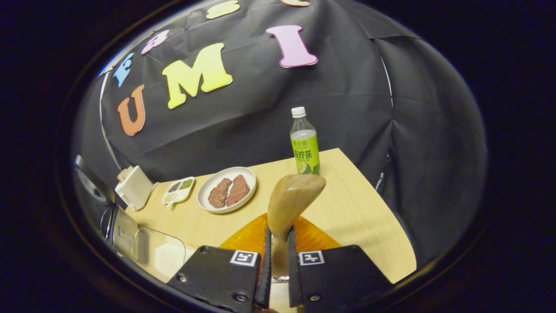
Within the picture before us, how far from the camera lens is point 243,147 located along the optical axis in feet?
2.101

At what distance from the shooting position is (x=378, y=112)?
0.527m

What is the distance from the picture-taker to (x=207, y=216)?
0.327 meters

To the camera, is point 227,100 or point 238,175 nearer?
point 238,175

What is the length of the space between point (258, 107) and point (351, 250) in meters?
0.601

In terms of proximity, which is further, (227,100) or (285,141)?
(285,141)

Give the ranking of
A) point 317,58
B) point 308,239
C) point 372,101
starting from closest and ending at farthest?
point 308,239
point 317,58
point 372,101

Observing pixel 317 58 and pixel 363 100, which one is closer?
pixel 317 58

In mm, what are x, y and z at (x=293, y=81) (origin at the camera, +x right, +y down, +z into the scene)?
(70, -371, 502)

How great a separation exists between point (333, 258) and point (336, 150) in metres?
0.469

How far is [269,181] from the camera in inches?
16.21

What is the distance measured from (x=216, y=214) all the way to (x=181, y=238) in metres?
0.146

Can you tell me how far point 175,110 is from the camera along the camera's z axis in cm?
51.2

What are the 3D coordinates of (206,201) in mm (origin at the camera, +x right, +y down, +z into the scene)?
(-215, 144, 371)

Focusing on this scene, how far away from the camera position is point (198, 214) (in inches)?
13.19

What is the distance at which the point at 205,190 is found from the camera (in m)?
0.414

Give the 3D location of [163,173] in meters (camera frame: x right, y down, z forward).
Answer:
(-0.688, 0.098, 0.632)

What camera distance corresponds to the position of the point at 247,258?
0.205 feet

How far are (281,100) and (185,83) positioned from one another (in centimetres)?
48.7

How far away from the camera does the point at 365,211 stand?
0.235m

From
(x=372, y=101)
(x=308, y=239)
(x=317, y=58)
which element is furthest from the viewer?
(x=372, y=101)

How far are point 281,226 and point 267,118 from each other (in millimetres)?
552

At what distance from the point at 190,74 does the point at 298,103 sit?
0.550m
